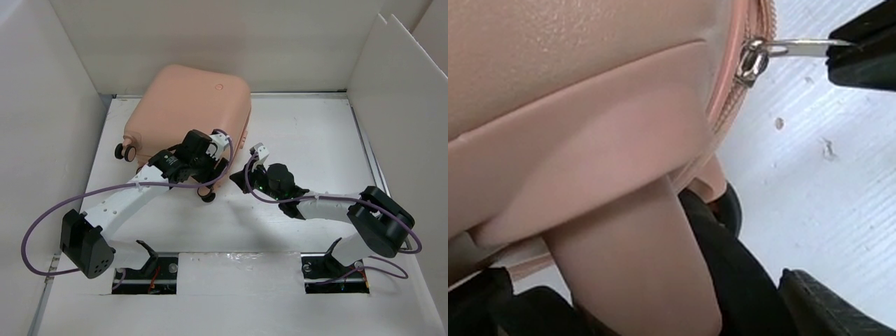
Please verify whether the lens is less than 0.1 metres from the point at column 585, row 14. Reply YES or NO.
YES.

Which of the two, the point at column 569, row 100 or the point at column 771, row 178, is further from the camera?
The point at column 771, row 178.

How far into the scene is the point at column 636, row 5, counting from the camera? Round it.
0.09 metres.

